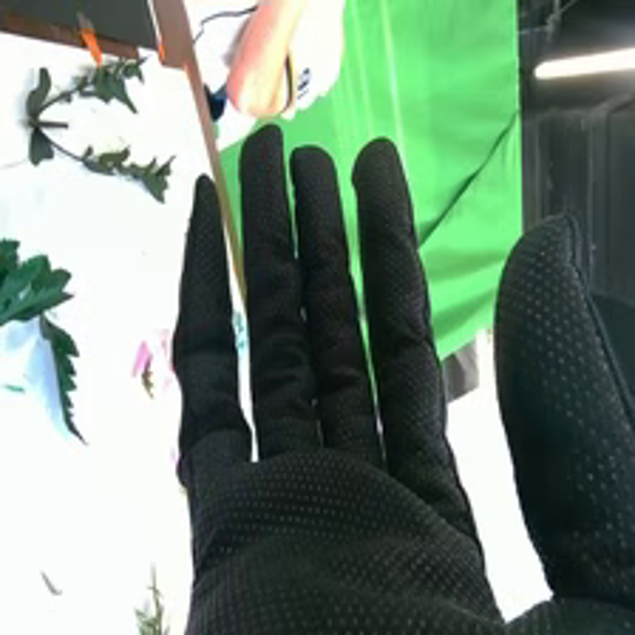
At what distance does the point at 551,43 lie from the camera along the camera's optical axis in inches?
88.85

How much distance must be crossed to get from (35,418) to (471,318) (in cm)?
167.9

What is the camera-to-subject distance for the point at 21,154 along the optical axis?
0.155m

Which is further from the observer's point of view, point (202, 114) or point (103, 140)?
point (202, 114)

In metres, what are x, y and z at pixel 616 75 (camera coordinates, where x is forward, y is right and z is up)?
(1.801, 1.673, 0.764)

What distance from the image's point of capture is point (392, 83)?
1.241 meters

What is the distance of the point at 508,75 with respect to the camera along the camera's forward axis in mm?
1297

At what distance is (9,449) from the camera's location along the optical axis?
0.129 m

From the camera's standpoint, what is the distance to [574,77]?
2.033 meters

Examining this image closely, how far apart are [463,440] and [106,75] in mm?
3957

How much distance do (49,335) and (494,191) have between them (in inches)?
62.29

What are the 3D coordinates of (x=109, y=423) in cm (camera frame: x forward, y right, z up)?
(17.5, -11.7, -3.4)

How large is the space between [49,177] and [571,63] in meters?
2.688

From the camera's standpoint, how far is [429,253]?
1471 mm

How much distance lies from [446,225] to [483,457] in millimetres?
2555

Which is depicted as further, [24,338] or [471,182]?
[471,182]

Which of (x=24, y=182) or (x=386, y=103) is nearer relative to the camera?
(x=24, y=182)

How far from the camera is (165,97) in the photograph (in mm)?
313

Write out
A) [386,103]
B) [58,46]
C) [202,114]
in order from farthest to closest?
[386,103]
[202,114]
[58,46]

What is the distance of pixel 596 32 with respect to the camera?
6.430ft

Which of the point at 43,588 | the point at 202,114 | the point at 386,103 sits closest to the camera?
the point at 43,588

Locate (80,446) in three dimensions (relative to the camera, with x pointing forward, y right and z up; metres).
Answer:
(0.157, -0.119, -0.037)

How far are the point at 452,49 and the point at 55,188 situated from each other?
137.1 centimetres
